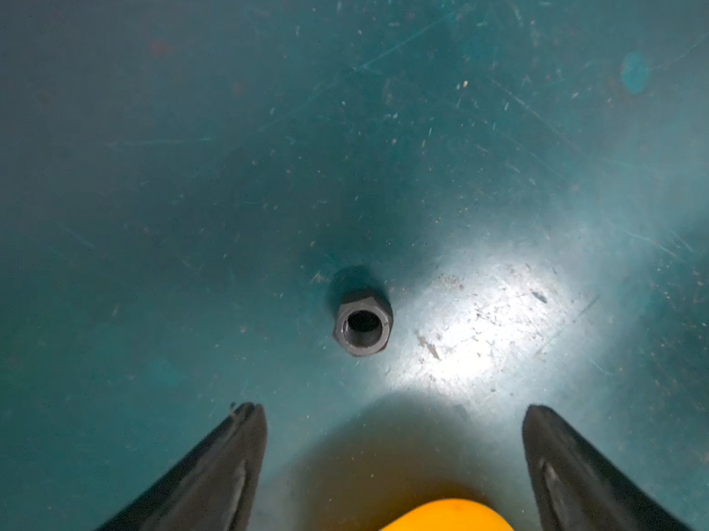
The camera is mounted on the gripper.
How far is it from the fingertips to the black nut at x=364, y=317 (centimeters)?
5 centimeters
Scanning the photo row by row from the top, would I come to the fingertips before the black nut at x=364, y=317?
no
